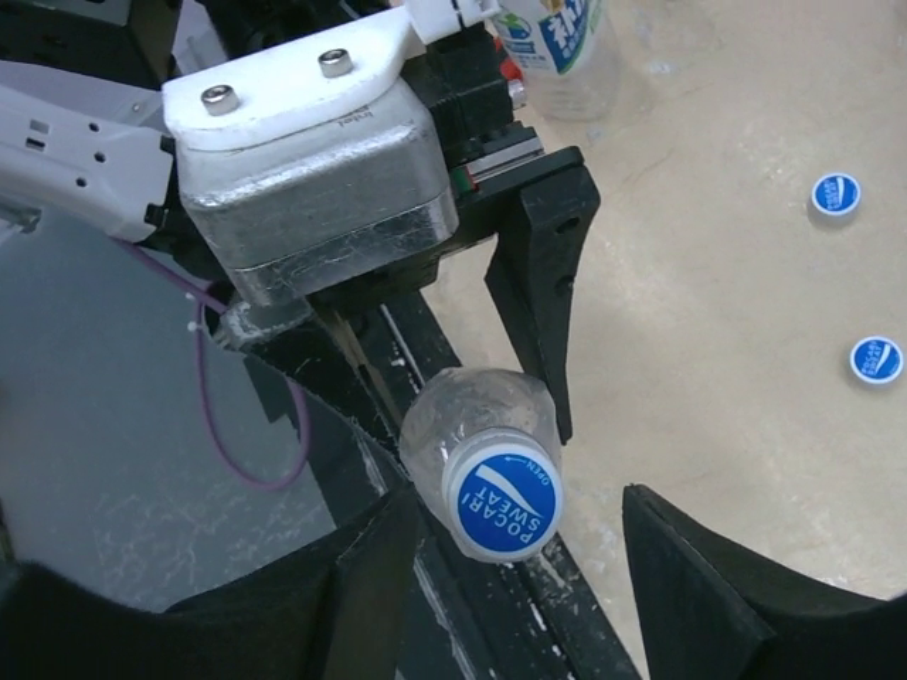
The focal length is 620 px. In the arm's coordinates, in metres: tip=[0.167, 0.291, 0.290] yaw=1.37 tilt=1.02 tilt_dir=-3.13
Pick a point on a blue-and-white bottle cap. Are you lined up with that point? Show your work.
Blue-and-white bottle cap: pixel (503, 492)
Going straight down, the gripper lands at: (529, 499)
Gap right in the image: about -0.006 m
Gap up in the image: about 0.002 m
Image right, in the arm's axes = (cos(yaw), sin(yaw)) = (cos(1.37), sin(1.37)) = (0.199, 0.980)
Image up, in the arm's axes = (-sin(yaw), cos(yaw)) = (-0.980, 0.199)
Move = gap right * image right + gap up * image up = -0.006 * (0.199, 0.980) + 0.002 * (-0.980, 0.199) = (-0.003, -0.005) m
Target = tip + move = (0.167, 0.291) + (-0.003, -0.005) = (0.164, 0.286) m
Length of the move = sqrt((-0.003)^2 + (-0.005)^2) = 0.006 m
Lined up (within 0.02 m)? 0.006 < 0.02, so yes
